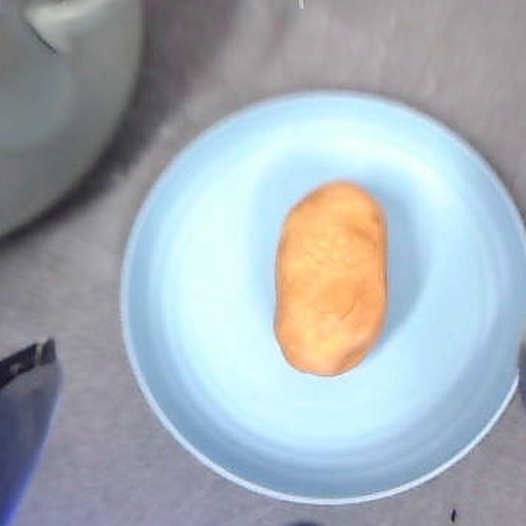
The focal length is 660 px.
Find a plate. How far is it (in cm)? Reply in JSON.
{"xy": [195, 318], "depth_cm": 33.9}
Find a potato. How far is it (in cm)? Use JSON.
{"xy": [330, 274], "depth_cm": 28.5}
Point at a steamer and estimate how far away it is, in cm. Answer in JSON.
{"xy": [35, 100], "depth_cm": 28.4}
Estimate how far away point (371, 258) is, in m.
0.288
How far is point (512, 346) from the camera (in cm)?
31.3
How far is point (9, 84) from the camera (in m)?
0.268
